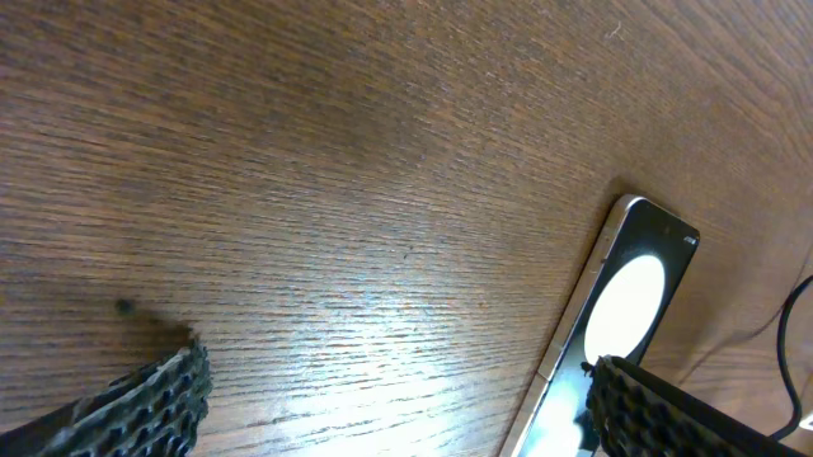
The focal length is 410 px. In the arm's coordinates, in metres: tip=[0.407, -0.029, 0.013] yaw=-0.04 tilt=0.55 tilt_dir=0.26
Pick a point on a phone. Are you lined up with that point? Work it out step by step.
Phone: pixel (644, 248)
Spot straight below the gripper: (356, 323)
Gap right in the image: about 0.127 m
Gap up in the image: about 0.004 m
Image right, in the arm's axes = (cos(yaw), sin(yaw)) = (cos(-0.04), sin(-0.04)) = (0.999, -0.040)
Image up, in the arm's axes = (-sin(yaw), cos(yaw)) = (0.040, 0.999)
Move = gap right * image right + gap up * image up = 0.127 * (0.999, -0.040) + 0.004 * (0.040, 0.999) = (0.127, -0.001) m
Goal = tip + move = (0.407, -0.029) + (0.127, -0.001) = (0.534, -0.030) m
Length of the move = sqrt(0.127^2 + (-0.001)^2) = 0.127 m
Lined up (within 0.02 m)? 0.127 >= 0.02, so no
